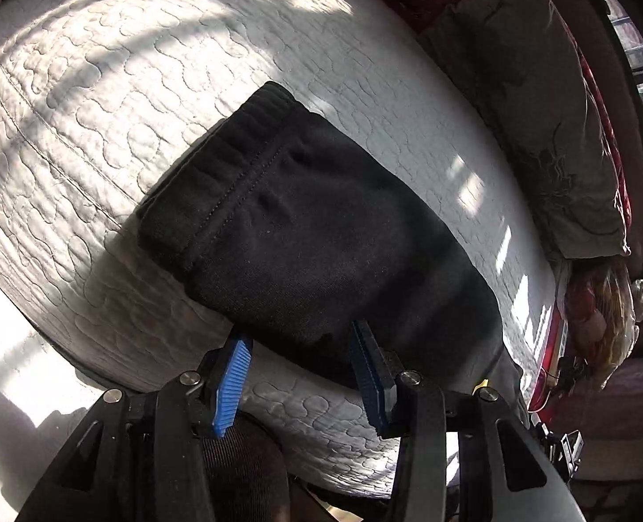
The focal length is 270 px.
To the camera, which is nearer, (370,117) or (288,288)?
(288,288)

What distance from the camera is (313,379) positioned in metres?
0.172

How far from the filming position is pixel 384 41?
0.242 m

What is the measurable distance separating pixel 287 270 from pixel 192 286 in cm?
4.2

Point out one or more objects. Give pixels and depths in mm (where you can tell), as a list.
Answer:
- white quilted mattress (93, 99): 93 mm
- grey-brown cushion (534, 121)

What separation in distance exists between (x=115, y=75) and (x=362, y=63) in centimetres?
21.0

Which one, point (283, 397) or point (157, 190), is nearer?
point (157, 190)

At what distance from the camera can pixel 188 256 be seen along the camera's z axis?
9.7cm

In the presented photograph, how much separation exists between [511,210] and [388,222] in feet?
1.148

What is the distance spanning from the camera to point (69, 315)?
0.112 m

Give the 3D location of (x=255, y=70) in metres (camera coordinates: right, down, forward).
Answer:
(-0.042, -0.128, 0.146)

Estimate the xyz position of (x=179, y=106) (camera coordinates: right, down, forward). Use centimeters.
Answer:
(-7.9, -8.9, 12.1)

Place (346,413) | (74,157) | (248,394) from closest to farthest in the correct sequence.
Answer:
(74,157) < (248,394) < (346,413)

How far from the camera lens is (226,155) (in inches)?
4.25

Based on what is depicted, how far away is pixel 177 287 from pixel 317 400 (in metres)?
0.124

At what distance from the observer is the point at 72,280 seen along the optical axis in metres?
0.109

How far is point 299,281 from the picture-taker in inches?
4.95

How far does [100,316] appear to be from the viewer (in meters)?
0.120
